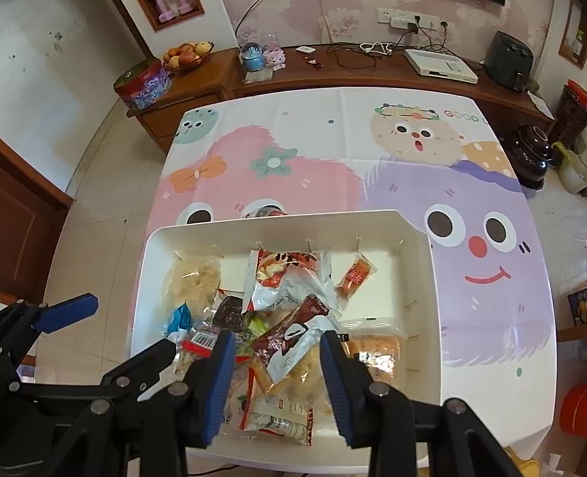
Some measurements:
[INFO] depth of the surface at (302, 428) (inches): 8.4
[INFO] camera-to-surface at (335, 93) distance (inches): 18.7
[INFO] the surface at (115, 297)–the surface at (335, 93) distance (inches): 49.9
